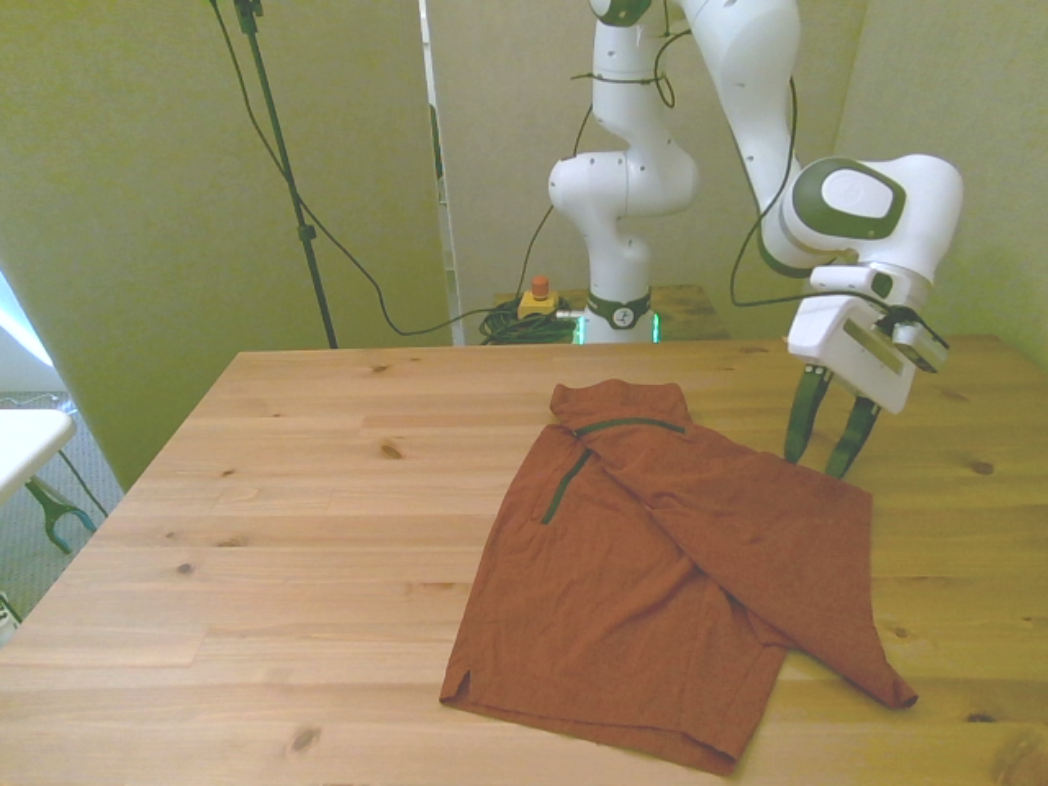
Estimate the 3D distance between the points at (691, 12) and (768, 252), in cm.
29.0
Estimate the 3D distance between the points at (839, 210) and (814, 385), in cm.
18.0
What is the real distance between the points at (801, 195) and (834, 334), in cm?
15.4
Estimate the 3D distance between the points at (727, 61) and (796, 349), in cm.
34.0
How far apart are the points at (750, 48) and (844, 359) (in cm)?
35.6
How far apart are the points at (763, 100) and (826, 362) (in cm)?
33.7
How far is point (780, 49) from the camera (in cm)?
70.6
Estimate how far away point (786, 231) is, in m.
0.707
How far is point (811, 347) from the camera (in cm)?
62.3
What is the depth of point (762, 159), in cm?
78.7
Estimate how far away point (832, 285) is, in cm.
64.4
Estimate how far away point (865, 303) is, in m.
0.631
